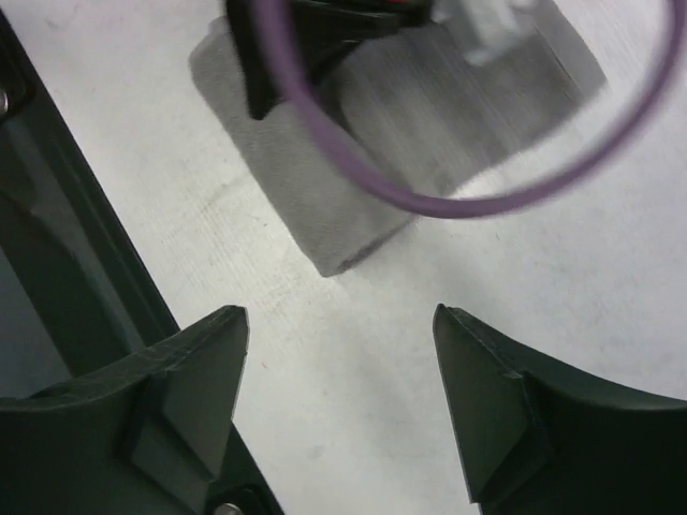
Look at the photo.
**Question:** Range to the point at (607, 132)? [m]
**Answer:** 0.283 metres.

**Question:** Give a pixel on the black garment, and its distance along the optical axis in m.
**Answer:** I can't spot any black garment.

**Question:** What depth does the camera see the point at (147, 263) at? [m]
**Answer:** 0.383 metres.

